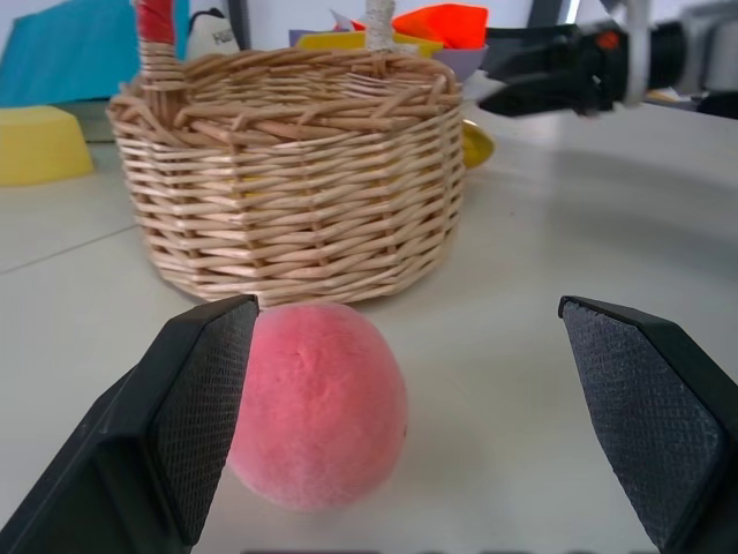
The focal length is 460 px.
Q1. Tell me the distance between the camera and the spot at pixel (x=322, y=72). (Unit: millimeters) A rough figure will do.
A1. approx. 343 mm

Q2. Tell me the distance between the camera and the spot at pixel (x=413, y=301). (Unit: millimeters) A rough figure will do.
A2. approx. 254 mm

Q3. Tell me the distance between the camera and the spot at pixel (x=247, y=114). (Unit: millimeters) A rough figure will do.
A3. approx. 185 mm

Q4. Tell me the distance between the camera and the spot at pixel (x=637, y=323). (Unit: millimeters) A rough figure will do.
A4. approx. 76 mm

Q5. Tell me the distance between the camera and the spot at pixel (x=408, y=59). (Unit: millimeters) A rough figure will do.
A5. approx. 305 mm

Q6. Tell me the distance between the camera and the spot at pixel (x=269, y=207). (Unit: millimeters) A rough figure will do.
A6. approx. 203 mm

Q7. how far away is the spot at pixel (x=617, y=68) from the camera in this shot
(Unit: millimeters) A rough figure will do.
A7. approx. 298 mm

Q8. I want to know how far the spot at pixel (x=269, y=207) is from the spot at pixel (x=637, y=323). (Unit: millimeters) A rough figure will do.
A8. approx. 161 mm

